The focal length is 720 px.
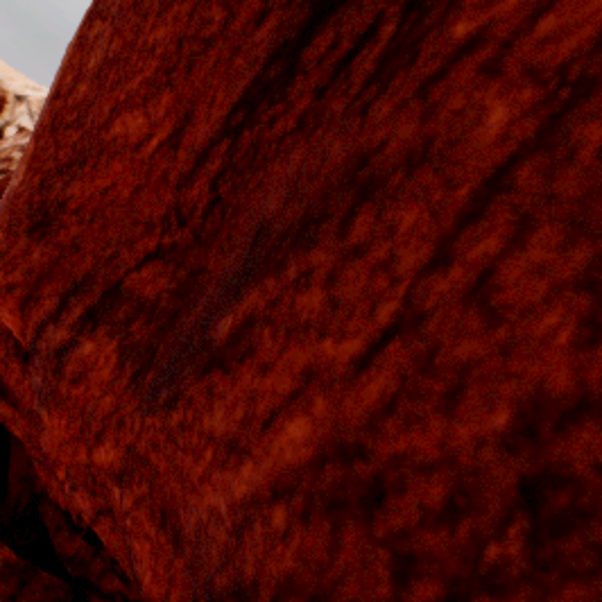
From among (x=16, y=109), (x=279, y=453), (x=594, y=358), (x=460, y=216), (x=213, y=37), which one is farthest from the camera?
(x=16, y=109)

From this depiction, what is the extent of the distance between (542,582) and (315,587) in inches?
22.4

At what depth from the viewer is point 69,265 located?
12.3 ft

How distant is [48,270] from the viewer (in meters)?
3.85

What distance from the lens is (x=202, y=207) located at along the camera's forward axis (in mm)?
3119

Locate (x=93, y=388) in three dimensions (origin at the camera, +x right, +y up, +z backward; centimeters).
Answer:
(-101, -40, -347)

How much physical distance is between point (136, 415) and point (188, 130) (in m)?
1.25

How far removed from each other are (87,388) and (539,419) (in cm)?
236

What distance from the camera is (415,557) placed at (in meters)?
1.87

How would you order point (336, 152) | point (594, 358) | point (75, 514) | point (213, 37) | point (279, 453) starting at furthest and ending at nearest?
point (75, 514) > point (213, 37) > point (336, 152) > point (279, 453) > point (594, 358)

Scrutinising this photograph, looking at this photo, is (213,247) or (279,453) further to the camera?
(213,247)

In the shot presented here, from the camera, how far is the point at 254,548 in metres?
2.17

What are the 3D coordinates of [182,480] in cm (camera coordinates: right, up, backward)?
(-44, -63, -264)

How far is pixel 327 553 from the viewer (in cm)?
198

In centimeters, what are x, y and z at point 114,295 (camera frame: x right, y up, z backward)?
(-93, 4, -352)

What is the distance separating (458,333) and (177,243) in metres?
1.70

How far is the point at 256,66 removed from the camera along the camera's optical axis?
288cm

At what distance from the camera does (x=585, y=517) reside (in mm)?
1686

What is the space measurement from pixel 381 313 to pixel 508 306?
364 millimetres

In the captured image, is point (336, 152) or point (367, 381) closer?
point (367, 381)

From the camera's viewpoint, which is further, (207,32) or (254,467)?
(207,32)

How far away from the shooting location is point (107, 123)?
357 centimetres

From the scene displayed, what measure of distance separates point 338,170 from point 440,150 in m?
0.37
